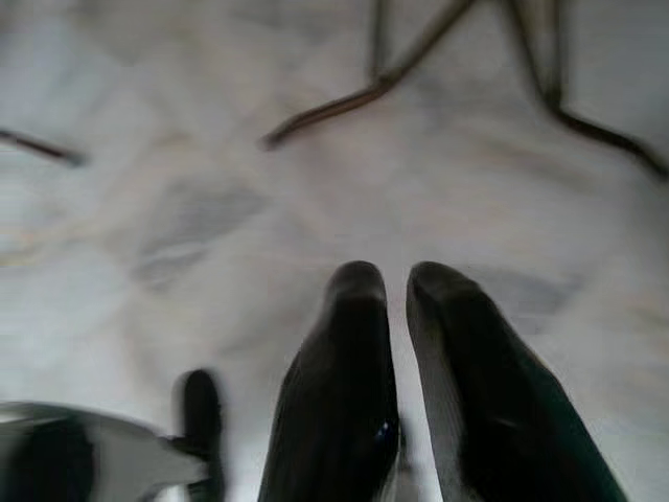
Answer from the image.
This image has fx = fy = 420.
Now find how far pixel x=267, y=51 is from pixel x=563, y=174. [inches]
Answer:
24.0 in
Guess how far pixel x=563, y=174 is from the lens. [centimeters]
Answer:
76.7 cm
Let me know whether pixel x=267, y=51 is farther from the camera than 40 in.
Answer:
no
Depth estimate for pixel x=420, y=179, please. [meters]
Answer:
0.765 m
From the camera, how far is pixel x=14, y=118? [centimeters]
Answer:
86.2 cm
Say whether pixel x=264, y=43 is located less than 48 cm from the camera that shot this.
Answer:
no
